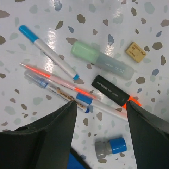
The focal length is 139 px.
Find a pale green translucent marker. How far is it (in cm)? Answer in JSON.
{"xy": [102, 60], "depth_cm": 23.5}
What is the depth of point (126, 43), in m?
0.25
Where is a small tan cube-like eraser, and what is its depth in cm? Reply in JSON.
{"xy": [135, 52], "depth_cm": 24.2}
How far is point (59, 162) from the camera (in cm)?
9.3
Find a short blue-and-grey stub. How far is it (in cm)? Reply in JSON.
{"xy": [110, 147], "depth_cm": 28.1}
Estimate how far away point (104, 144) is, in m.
0.28
